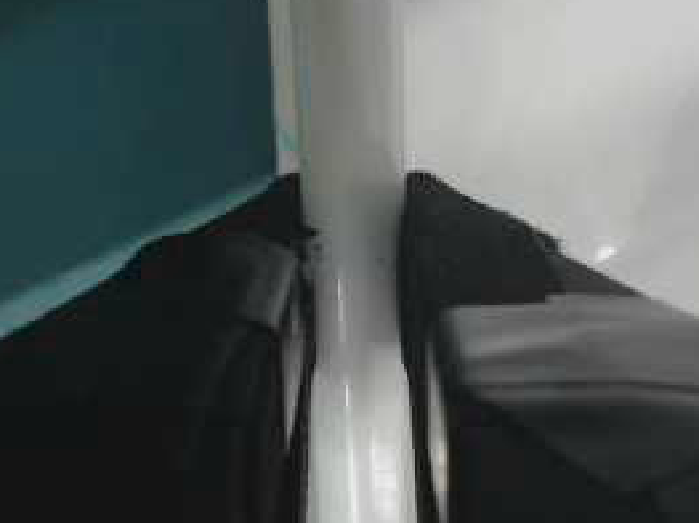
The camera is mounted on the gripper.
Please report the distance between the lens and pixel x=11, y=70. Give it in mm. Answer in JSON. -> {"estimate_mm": 189}
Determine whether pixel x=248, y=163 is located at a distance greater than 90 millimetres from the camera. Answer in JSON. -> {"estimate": true}
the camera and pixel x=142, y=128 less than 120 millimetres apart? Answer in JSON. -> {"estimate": false}
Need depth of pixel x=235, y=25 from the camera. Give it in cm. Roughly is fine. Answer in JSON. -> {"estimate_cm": 21}
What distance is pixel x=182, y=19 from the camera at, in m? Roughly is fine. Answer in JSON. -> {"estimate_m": 0.20}
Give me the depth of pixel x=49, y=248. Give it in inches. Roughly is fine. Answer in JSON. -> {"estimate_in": 8}
